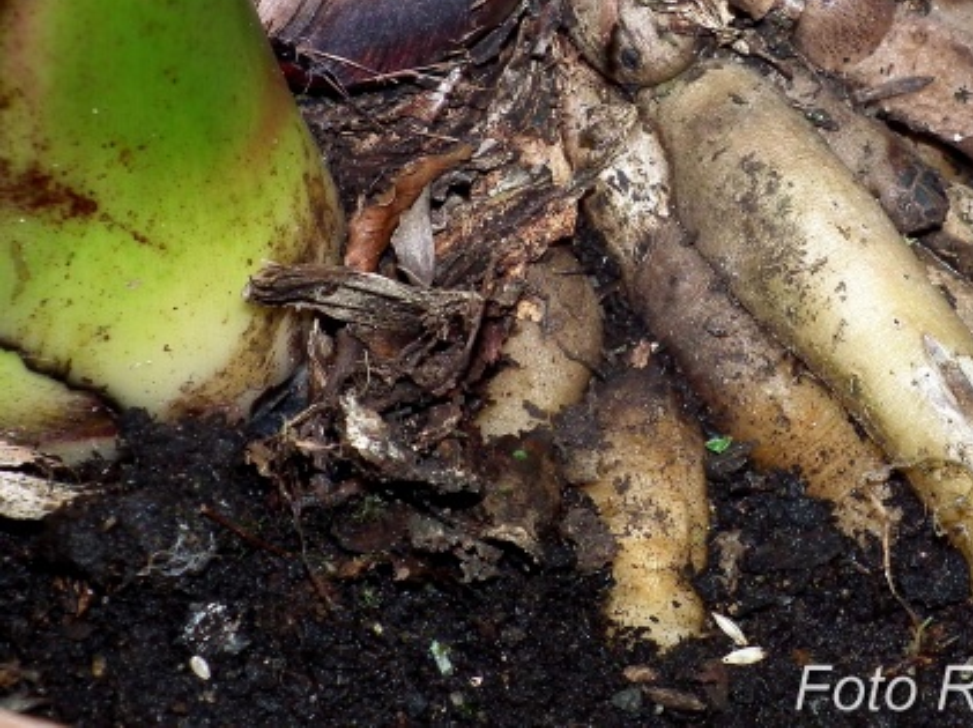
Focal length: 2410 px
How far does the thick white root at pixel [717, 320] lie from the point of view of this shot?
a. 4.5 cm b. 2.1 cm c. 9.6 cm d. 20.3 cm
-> d.
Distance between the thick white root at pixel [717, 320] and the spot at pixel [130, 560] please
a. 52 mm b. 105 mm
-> a.
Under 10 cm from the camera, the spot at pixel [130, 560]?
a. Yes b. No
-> b.
